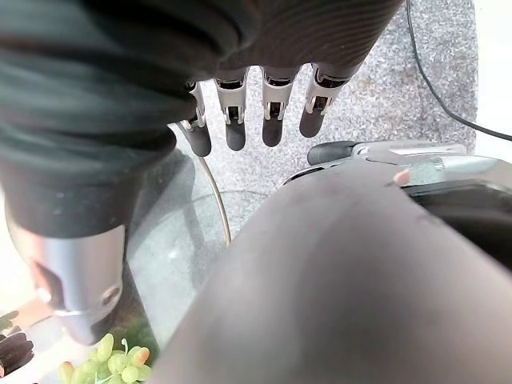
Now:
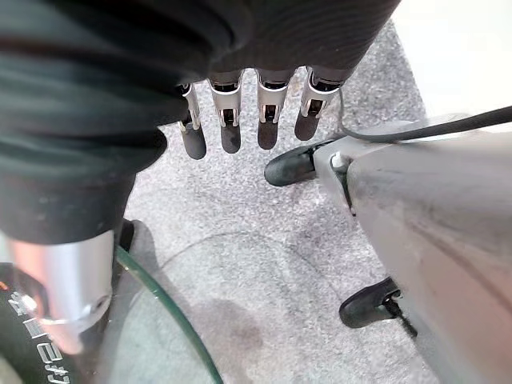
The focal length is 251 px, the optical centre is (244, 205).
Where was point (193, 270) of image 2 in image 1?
[217, 212]
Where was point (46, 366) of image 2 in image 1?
hidden
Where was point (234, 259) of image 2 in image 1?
[254, 216]
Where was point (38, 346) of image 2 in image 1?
hidden
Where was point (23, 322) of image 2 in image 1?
hidden
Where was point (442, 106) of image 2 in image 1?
[489, 149]
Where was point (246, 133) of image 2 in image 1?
hidden
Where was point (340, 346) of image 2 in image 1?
hidden
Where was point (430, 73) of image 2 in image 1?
[490, 116]
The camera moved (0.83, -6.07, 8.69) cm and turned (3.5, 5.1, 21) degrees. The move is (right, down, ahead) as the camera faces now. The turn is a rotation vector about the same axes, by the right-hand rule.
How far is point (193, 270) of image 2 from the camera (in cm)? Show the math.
In image 1: (217, 212)
Lens distortion: small
With the camera's turn undone = (217, 212) rotated by (-3.5, -5.1, -21) degrees = (202, 241)
Shift in y = 241 - 270 = -29 px
Pixels from centre = 241 - 205 = 36 px
Depth = (focal length × move down - pixels from centre × move ahead) / shift = (251 × (-6.07) - 36 × 8.69) / (-29) = (-1523.57 - 312.84) / (-29) = -1836.41 / (-29) = 63.3 cm
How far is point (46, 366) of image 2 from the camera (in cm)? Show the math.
In image 1: hidden, so can't triangulate
Depth ≈ 25.5 cm
